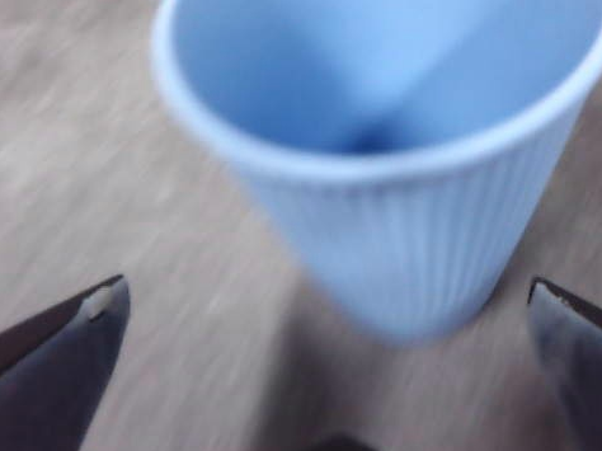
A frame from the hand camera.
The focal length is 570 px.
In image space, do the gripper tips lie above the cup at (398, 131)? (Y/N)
N
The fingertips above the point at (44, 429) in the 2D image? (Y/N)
Y
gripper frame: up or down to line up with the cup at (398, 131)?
up
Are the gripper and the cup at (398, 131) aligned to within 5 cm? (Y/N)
Y
